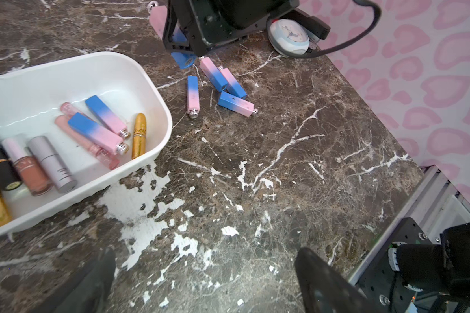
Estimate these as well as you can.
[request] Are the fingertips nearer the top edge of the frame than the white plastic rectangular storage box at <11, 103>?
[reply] Nope.
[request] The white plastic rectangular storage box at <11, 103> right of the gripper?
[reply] nope
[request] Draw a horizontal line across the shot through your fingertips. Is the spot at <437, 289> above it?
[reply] Nope.
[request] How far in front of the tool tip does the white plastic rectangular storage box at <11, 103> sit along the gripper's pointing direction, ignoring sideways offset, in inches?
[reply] Around 7.2 in to go.
